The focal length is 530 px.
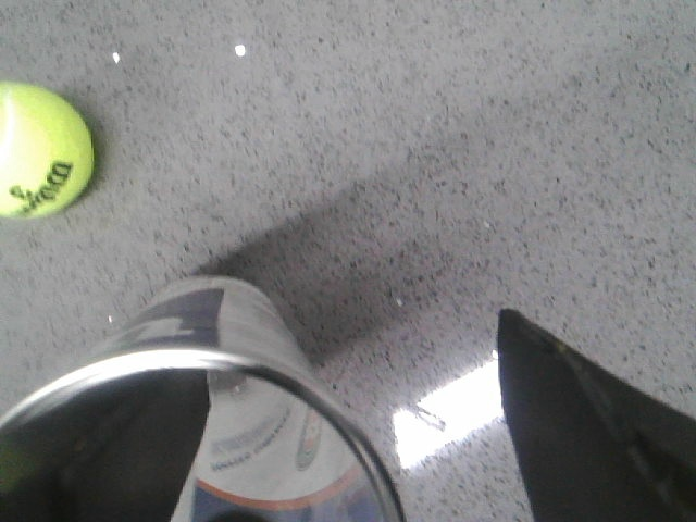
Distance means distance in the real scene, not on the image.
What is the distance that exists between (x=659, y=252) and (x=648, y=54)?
116mm

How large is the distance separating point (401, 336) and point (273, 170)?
0.393 feet

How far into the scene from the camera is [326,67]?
319 millimetres

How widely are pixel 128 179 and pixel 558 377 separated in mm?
280

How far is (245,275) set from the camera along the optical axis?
30.0 cm

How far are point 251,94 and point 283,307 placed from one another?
128 mm

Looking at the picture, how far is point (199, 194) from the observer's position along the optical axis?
30.9cm

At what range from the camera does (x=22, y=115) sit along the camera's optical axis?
25.6 centimetres

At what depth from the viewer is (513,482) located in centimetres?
27.9

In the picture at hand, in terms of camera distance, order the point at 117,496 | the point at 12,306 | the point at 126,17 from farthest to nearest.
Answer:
1. the point at 126,17
2. the point at 12,306
3. the point at 117,496

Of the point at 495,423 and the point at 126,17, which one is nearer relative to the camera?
the point at 495,423

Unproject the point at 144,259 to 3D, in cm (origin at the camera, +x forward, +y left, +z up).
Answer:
(30.4, 11.6, -1.3)

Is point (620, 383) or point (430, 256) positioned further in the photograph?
point (430, 256)

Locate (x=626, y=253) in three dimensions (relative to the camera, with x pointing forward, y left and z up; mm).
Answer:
(295, -153, -9)

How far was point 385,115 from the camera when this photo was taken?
31.3 centimetres

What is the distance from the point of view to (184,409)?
104mm

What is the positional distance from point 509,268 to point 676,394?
0.11m

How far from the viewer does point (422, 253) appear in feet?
0.98

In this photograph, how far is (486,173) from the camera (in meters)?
0.30

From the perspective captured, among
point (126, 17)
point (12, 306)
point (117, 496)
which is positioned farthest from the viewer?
point (126, 17)

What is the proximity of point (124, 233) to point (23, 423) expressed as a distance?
251mm

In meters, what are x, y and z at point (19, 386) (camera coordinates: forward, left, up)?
(0.295, 0.181, -0.082)

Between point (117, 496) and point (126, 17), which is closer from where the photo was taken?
point (117, 496)
